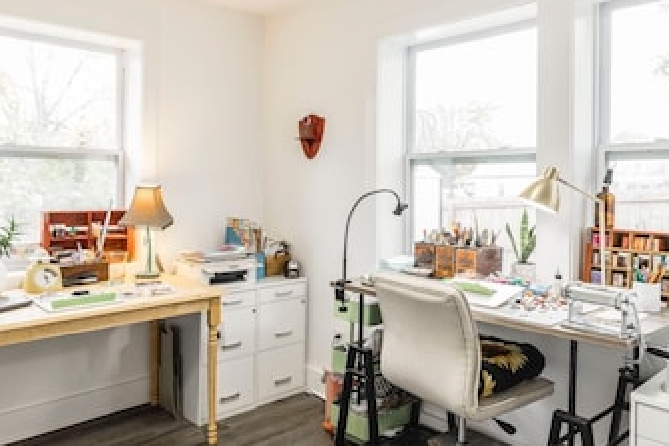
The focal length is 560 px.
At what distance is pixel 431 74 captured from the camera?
10.5ft

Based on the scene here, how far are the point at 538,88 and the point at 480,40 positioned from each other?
601 mm

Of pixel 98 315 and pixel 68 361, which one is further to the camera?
pixel 68 361

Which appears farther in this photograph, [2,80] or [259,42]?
[259,42]

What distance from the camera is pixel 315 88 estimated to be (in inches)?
138

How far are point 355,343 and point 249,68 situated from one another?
2.13 m

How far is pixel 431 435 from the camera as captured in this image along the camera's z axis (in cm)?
299

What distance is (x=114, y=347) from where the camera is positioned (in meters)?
3.31

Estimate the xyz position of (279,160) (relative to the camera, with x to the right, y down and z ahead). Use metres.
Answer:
(-0.38, -0.44, 3.81)

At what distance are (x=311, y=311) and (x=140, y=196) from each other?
1298 millimetres

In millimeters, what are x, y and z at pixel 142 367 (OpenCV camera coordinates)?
(-1168, 862, 3449)

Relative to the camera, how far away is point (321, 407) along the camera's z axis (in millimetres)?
3459

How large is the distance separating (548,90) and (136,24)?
2.36m

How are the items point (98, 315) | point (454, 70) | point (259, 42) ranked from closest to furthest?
1. point (98, 315)
2. point (454, 70)
3. point (259, 42)

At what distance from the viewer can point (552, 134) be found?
8.13 ft

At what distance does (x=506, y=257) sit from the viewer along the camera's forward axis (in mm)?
2855

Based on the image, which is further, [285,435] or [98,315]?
[285,435]

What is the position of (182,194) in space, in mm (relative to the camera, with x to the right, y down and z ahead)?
(-976, -195, 3539)

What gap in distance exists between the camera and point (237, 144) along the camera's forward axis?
3800 millimetres

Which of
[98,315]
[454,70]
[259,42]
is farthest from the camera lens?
[259,42]

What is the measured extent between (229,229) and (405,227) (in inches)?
47.1

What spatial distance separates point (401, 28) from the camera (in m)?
2.99

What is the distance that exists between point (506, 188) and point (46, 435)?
2775 mm
